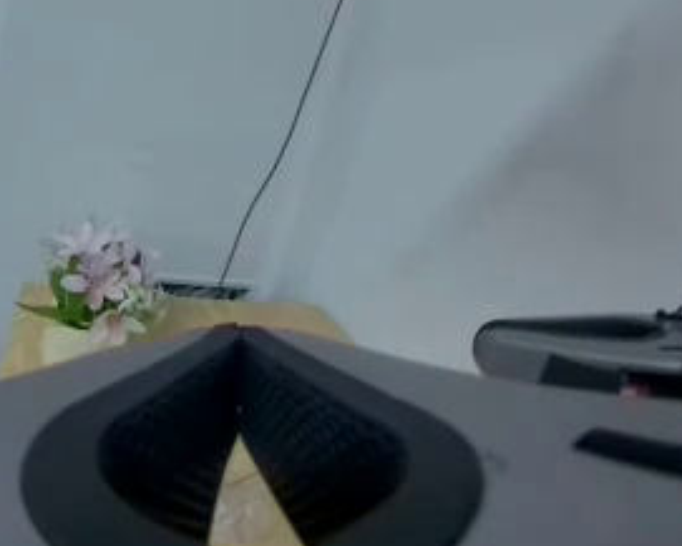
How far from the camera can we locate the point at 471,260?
2.076 ft

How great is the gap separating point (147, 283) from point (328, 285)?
0.496 meters

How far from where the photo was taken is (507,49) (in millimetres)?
547

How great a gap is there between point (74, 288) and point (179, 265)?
435 mm

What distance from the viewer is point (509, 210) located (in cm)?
58.0

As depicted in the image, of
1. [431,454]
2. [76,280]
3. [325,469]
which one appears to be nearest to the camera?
[431,454]

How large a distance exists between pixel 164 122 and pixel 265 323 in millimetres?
441

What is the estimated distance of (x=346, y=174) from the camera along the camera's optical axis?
85.2 cm

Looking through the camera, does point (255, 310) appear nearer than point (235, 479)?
No

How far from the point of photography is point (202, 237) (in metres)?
0.806

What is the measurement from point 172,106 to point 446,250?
56.4 centimetres

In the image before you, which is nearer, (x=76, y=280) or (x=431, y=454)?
(x=431, y=454)

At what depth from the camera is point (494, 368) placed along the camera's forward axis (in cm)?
19.7

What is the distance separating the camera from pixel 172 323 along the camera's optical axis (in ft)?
2.042

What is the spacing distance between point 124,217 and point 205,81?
32.7cm

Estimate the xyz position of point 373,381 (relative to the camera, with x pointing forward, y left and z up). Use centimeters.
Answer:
(9.4, -0.8, -2.5)

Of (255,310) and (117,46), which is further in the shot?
(255,310)

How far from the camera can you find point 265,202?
84.6 cm

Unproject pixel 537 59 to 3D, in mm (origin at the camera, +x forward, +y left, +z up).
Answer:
(513, -317, 296)

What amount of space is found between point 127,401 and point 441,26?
0.777 metres

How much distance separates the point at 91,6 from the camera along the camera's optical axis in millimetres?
441

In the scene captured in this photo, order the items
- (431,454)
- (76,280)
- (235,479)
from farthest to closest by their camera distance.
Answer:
(235,479) → (76,280) → (431,454)

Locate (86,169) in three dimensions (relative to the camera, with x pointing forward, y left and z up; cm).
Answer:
(59.3, 47.4, 17.1)
